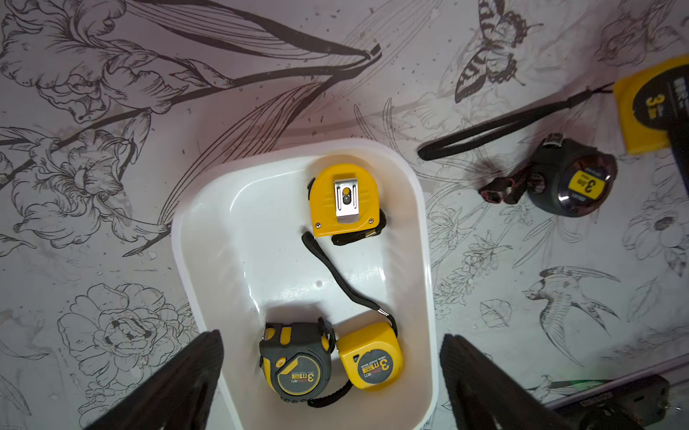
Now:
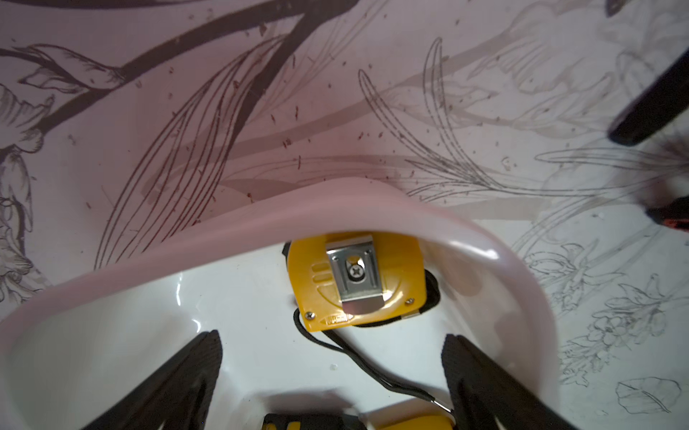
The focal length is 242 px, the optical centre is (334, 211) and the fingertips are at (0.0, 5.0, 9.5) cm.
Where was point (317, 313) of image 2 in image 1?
[322, 223]
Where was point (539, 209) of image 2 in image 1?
[434, 187]
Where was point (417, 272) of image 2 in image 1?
[375, 203]
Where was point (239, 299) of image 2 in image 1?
[266, 225]
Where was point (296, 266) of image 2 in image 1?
[315, 194]
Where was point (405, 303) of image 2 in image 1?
[368, 222]
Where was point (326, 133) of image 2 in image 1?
[335, 131]
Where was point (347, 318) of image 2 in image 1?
[339, 226]
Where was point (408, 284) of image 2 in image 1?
[371, 209]
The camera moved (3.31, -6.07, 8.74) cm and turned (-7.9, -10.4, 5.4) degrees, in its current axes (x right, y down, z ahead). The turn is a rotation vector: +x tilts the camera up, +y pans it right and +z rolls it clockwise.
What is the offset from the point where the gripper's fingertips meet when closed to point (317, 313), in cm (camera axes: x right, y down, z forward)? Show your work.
Match in image 1: (322, 223)
Lens distortion: small
With the camera's turn undone = (322, 223) rotated by (7.9, 10.4, -5.4) degrees = (366, 188)
Parallax in y = 188 - 313 = -125 px
Pixels from centre = 188 - 211 = -23 px
Depth = (focal length × move down - pixels from centre × move ahead) / parallax = (242 × (-6.07) - (-23) × 8.74) / (-125) = (-1468.94 - (-201.02)) / (-125) = -1267.92 / (-125) = 10.1 cm
Right of the camera ≈ -0.7 cm
Down from the camera ≈ 4.1 cm
Offset = (right, down, depth) - fingertips = (-0.7, 4.1, 10.1) - (0.0, 5.0, 9.5) = (-0.7, -0.9, 0.6) cm
Is that point where the fingertips would close? maybe
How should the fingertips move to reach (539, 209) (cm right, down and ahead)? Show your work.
Match in image 1: (434, 187)
Lens distortion: small
With the camera's turn undone = (434, 187) rotated by (7.9, 10.4, -5.4) degrees = (489, 135)
Parallax in y = 135 - 209 = -74 px
Pixels from centre = 135 - 211 = -76 px
Depth = (focal length × move down - pixels from centre × move ahead) / parallax = (242 × (-6.07) - (-76) × 8.74) / (-74) = (-1468.94 - (-664.24)) / (-74) = -804.7 / (-74) = 10.9 cm
Right of the camera = (x - centre x) × depth / focal length = (539 - 334) × 10.9 / 242 = 9.2 cm
Down from the camera = (y - centre y) × depth / focal length = (209 - 211) × 10.9 / 242 = -0.1 cm
Offset = (right, down, depth) - fingertips = (9.2, -0.1, 10.9) - (0.0, 5.0, 9.5) = (9.2, -5.1, 1.4) cm
Is that point where the fingertips would close? no
